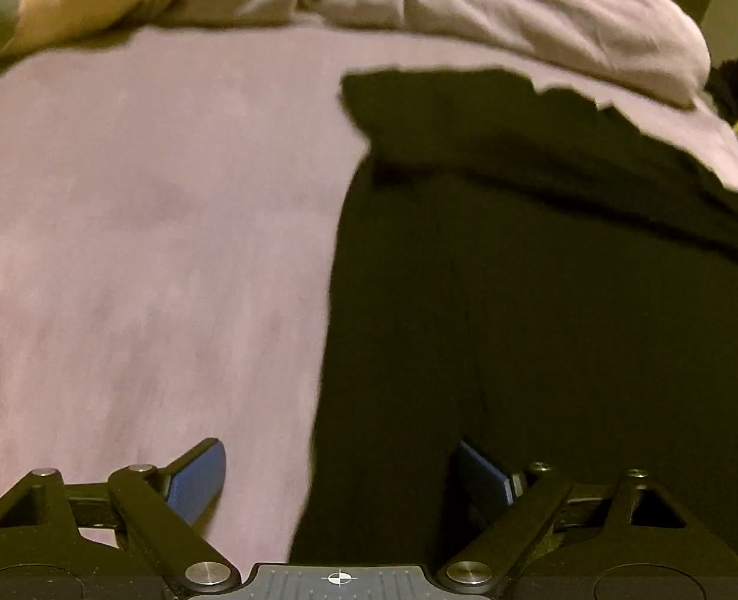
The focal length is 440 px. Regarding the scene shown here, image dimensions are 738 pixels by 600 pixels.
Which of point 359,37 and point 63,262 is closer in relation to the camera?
point 63,262

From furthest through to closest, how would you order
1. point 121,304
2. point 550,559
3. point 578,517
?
point 121,304 → point 578,517 → point 550,559

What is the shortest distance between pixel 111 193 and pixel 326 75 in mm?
229

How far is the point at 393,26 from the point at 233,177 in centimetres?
39.6

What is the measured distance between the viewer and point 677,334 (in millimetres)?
211

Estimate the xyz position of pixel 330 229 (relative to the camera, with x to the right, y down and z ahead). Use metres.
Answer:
(-0.020, -0.037, 0.231)

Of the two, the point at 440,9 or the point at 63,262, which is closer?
the point at 63,262

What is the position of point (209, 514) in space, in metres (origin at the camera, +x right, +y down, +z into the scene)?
(-0.057, 0.077, 0.139)

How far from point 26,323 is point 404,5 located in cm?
54.2

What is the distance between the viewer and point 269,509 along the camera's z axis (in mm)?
143

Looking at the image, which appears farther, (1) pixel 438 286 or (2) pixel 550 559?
(1) pixel 438 286

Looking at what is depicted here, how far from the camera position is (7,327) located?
162 millimetres

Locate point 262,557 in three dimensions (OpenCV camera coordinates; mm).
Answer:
(-36, 89, 133)

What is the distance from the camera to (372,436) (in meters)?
0.15

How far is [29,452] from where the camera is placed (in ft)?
0.44

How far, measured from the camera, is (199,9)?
0.43m

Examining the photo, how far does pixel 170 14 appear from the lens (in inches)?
17.51

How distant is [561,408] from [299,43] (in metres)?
0.44

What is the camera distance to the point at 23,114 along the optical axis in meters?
0.29

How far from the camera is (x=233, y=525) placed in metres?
0.14

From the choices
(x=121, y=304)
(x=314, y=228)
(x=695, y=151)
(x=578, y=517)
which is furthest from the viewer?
(x=695, y=151)

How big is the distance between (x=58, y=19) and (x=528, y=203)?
1.866 feet

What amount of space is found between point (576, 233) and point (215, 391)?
0.703ft
